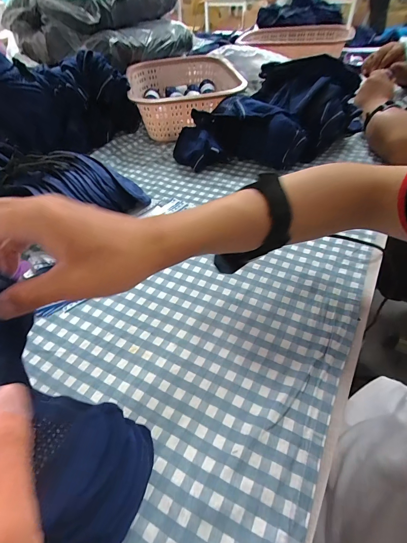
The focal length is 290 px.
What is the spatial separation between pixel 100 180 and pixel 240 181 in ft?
0.86

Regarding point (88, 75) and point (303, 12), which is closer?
point (88, 75)

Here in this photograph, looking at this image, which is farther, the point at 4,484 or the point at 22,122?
the point at 22,122

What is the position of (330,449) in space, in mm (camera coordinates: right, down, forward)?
(112, 157, 260)

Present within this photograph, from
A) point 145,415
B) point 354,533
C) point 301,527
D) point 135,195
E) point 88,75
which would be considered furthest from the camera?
point 88,75

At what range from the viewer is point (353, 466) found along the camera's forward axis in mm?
392

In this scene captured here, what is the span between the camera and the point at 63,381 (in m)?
0.32

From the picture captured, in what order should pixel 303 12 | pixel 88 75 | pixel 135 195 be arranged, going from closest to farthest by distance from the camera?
pixel 135 195
pixel 88 75
pixel 303 12

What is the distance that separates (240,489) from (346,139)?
2.372 feet

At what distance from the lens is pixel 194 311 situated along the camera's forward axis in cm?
37.2

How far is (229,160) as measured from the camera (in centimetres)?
61.4

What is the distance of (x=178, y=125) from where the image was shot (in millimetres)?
677

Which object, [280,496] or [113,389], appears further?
[113,389]

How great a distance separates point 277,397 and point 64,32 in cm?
100.9

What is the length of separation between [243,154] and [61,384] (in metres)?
0.58

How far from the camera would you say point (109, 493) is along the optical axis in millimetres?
203

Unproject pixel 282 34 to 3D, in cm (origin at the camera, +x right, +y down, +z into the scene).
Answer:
(30.0, -90.3, 112.2)

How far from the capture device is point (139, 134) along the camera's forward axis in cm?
75.7

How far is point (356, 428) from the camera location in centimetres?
44.1

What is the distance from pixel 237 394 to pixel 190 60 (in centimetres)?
93.0

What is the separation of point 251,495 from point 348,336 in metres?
0.19

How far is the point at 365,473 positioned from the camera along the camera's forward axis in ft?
1.23

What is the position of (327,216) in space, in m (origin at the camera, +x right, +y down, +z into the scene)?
(0.128, -0.057, 0.305)
